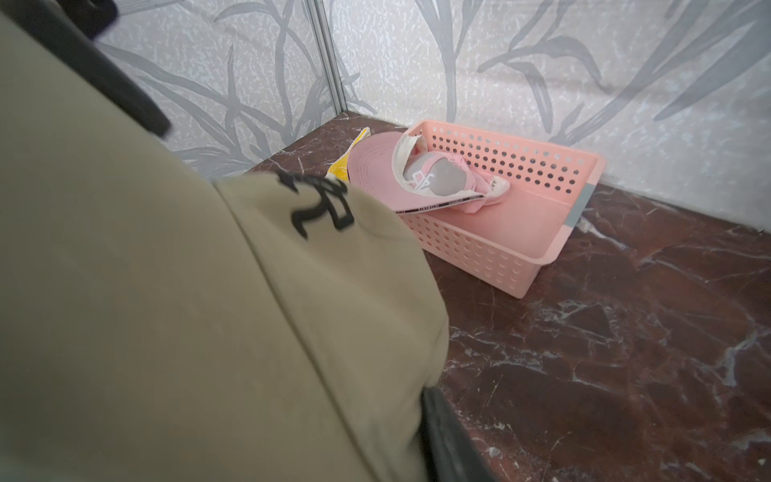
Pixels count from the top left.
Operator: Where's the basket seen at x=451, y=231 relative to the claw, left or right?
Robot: Right, that's it.
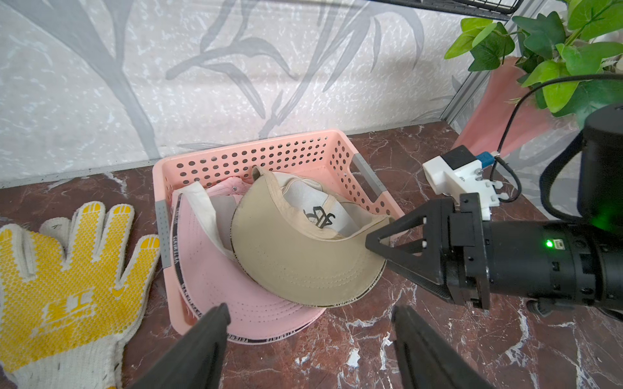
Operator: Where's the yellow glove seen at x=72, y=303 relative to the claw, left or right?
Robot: Left, that's it.
